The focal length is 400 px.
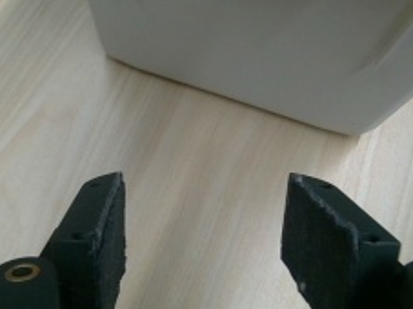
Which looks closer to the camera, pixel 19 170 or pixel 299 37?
pixel 299 37

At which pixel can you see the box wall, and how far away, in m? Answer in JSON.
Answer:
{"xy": [259, 33], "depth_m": 0.165}

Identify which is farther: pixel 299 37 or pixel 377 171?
pixel 377 171

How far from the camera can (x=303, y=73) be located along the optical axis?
180 millimetres

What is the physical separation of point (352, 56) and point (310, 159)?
0.072 metres

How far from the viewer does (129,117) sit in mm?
219

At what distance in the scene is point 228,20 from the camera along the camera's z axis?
16.4cm

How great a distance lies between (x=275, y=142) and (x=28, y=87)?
0.470ft

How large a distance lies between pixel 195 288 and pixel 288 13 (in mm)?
127

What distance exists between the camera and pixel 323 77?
17.8cm

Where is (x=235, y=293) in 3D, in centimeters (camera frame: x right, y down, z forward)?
(1.4, 6.8, 19.0)

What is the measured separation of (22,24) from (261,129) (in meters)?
0.157

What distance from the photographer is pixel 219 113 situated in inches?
8.85

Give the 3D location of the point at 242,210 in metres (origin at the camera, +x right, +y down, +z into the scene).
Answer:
(0.018, 0.029, 0.206)

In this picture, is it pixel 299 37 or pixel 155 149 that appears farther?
pixel 155 149

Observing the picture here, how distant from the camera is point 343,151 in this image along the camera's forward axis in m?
0.223

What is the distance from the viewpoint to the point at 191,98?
0.744 feet

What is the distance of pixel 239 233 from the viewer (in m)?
0.201
